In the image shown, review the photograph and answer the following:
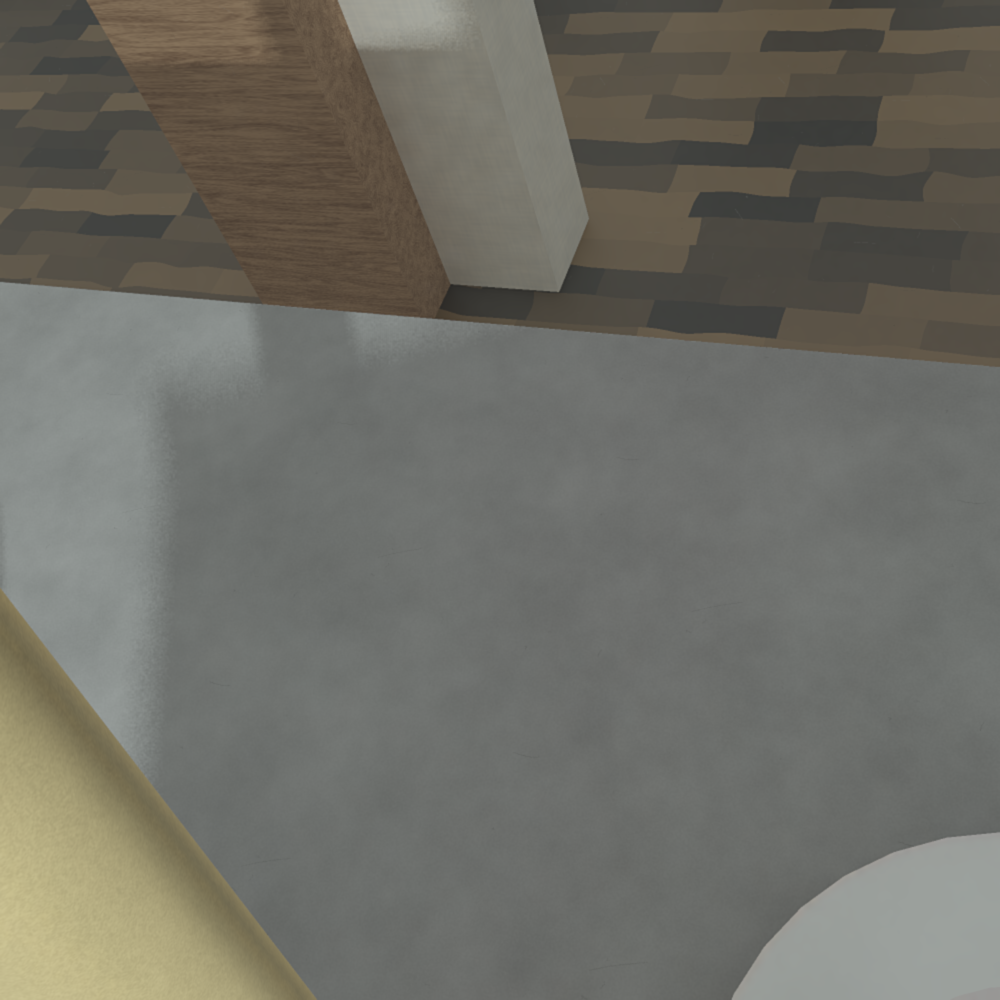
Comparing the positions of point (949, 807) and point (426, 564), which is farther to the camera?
point (426, 564)

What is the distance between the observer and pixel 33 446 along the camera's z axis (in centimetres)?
68.0

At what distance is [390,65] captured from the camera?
1627 mm

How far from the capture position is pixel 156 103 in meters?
1.681

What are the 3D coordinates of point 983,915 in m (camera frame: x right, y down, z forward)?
(0.163, 0.140, 0.408)

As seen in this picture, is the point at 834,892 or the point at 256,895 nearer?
the point at 834,892

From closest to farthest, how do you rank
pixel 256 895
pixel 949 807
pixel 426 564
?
pixel 949 807 < pixel 256 895 < pixel 426 564

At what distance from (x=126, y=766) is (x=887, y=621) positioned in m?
0.387

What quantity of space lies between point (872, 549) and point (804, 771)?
0.104 m

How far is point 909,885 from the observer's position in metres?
0.415

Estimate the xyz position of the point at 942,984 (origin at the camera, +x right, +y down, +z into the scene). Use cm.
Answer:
(14.8, 16.2, 40.5)

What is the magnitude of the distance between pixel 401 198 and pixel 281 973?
1.666m

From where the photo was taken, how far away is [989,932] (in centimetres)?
40.7

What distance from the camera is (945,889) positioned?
0.413 m

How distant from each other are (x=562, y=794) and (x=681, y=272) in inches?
58.20

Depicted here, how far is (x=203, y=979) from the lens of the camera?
0.179 metres

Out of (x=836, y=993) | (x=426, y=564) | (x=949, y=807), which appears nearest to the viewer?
(x=836, y=993)

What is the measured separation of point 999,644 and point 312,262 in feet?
5.029

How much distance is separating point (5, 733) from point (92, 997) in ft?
0.158

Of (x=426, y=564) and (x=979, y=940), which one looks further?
(x=426, y=564)

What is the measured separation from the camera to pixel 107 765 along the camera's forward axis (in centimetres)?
15.5

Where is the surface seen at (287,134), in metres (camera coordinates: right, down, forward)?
(-0.288, -0.496, 1.646)

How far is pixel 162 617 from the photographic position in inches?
23.08
